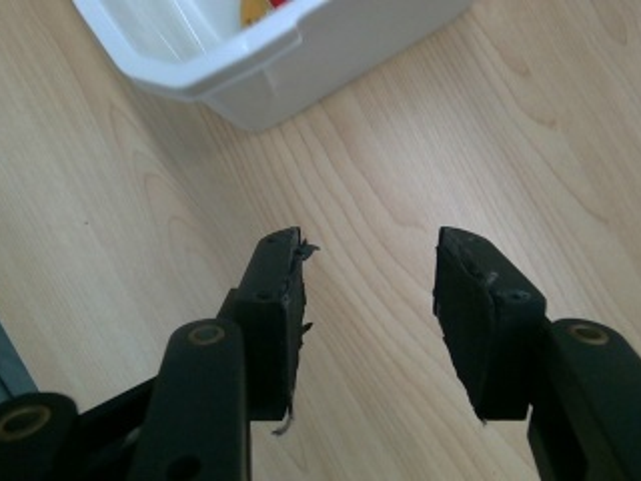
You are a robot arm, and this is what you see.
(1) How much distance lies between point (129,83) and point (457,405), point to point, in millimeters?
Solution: 275
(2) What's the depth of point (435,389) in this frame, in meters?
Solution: 0.259
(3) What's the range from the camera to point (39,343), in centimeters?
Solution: 27.1
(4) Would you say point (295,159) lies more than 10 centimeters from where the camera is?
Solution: yep
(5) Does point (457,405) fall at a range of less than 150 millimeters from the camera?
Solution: nope
